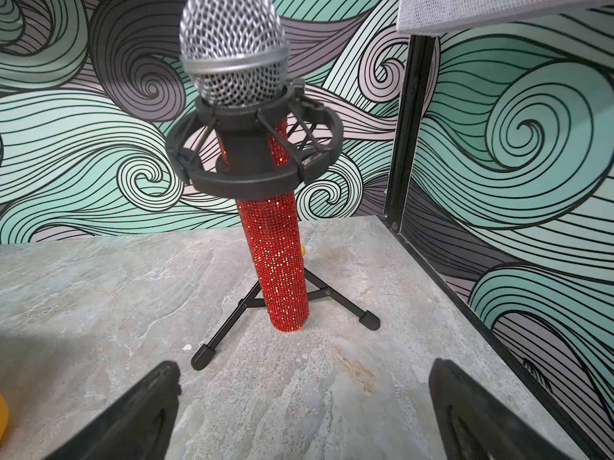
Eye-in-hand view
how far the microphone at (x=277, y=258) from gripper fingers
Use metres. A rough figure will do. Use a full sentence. From the fingertips, the distance to the microphone at (x=277, y=258) comes to 0.13 m.
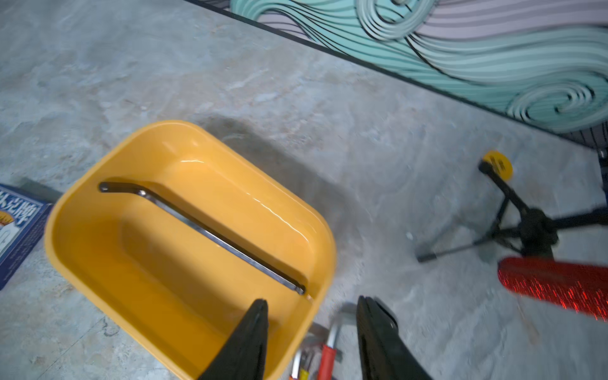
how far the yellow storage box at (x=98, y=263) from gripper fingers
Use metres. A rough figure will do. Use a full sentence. From the fingertips, the distance to the yellow storage box at (x=98, y=263) comes to 0.24 m.
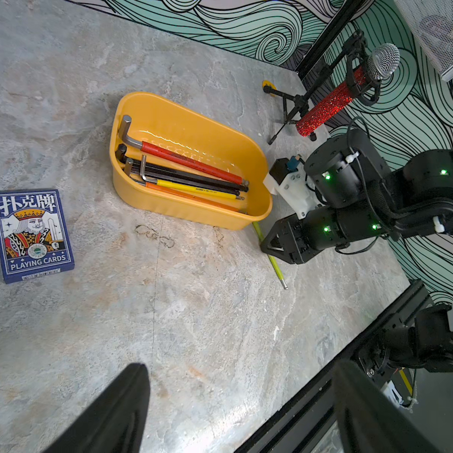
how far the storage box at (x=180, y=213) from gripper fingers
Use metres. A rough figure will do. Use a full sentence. From the fingertips, the distance to the storage box at (x=180, y=213) comes to 0.30 m.
